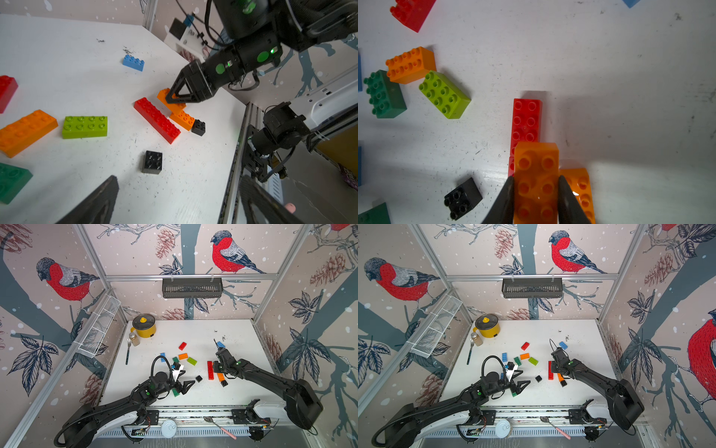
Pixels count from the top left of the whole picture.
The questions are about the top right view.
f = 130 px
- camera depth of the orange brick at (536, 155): 9.0 centimetres
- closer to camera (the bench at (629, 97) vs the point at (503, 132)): The bench at (629, 97)
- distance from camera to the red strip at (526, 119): 14.5 centimetres
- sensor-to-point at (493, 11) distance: 17.7 centimetres
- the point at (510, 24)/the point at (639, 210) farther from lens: The point at (510, 24)
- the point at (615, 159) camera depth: 14.4 centimetres
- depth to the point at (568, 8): 15.8 centimetres
